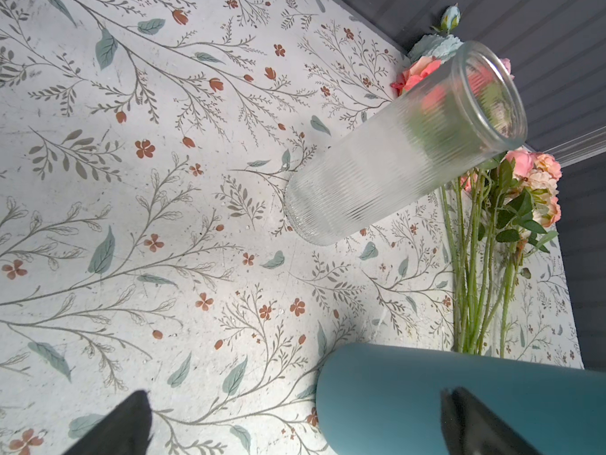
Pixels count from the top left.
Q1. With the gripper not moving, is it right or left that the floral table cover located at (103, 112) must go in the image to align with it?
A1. right

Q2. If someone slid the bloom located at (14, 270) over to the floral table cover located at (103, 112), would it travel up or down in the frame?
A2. up

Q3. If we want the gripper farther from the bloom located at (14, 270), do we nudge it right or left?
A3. right

